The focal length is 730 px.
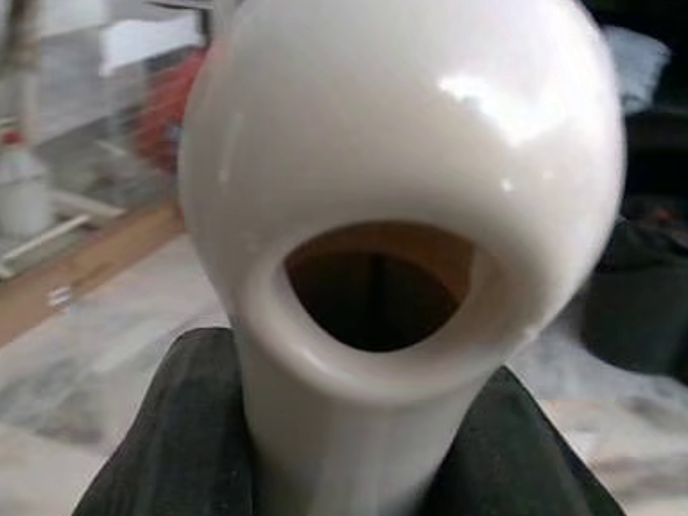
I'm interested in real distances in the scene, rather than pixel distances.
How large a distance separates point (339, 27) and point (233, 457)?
39mm

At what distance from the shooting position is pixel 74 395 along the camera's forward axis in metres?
1.174

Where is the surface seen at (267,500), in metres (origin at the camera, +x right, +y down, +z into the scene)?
(-0.008, 0.026, 0.075)

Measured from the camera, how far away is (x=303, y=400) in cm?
6.3

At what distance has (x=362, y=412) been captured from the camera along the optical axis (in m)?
0.062

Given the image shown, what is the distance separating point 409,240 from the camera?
0.063 m

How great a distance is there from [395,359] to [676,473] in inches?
47.48

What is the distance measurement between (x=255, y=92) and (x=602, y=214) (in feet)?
0.103

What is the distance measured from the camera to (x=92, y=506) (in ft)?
0.225

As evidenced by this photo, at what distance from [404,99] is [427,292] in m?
0.017

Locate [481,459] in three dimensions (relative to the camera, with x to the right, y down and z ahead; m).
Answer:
(0.013, 0.020, 0.072)

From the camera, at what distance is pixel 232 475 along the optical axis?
0.066 metres

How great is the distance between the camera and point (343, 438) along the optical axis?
6.4 cm

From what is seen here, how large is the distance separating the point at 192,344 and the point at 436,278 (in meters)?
0.058

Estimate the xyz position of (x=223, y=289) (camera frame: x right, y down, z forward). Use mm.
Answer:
(-10, 3, 60)

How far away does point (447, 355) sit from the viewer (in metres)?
0.060

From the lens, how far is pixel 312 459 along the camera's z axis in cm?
6.8
